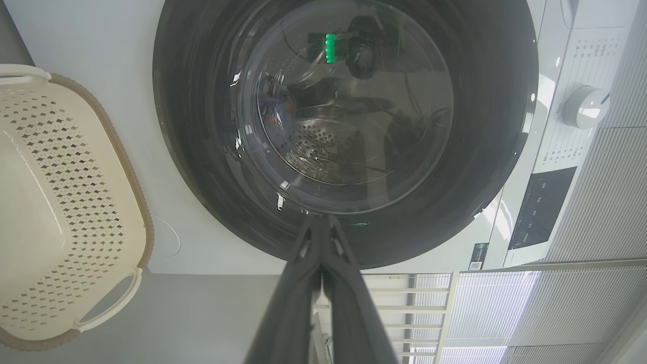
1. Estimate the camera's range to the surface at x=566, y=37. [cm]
28.5 cm
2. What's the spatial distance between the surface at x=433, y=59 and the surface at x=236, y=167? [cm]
30.5 cm
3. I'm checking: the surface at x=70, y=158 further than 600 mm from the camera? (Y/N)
N
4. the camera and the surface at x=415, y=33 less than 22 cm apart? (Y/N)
N
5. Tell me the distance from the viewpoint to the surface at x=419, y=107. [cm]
35.7 cm
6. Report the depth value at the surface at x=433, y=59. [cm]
31.9 cm
